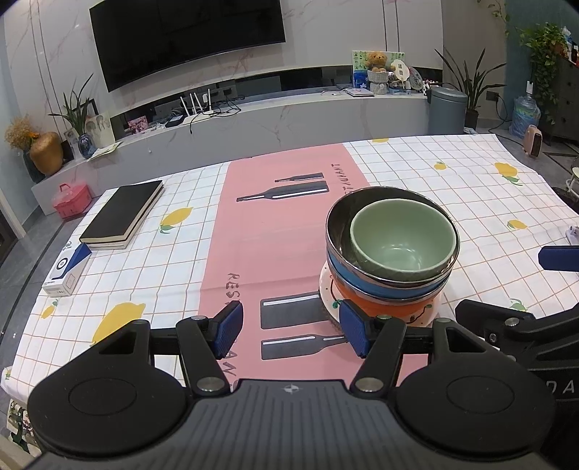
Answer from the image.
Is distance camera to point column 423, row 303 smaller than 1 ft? yes
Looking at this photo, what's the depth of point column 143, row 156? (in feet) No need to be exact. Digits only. 5
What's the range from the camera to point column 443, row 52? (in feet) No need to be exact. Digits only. 4
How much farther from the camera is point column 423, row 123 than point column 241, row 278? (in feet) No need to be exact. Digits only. 4
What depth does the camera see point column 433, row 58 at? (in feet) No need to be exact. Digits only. 5
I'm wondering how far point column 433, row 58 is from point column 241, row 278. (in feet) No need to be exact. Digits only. 7
